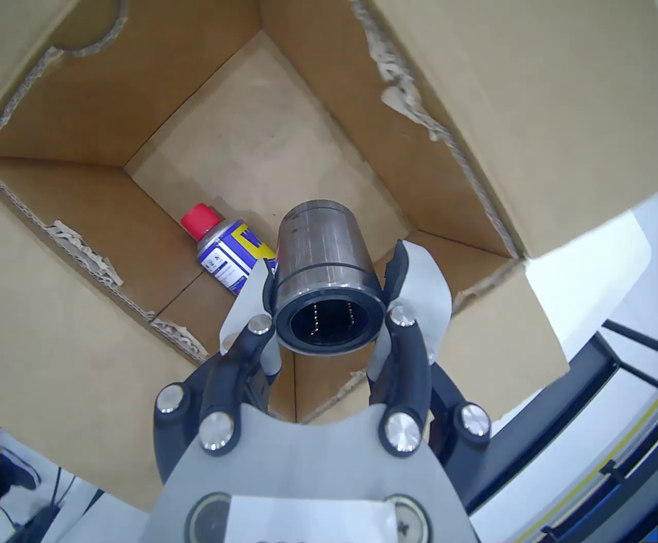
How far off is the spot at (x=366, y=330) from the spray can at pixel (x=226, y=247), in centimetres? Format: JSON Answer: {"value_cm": 18.4}
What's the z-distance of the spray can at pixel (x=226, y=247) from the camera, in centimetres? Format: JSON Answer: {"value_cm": 25.1}
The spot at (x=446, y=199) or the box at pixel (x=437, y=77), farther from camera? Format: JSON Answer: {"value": "spot at (x=446, y=199)"}
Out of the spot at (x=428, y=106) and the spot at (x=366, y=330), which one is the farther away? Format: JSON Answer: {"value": "spot at (x=428, y=106)"}
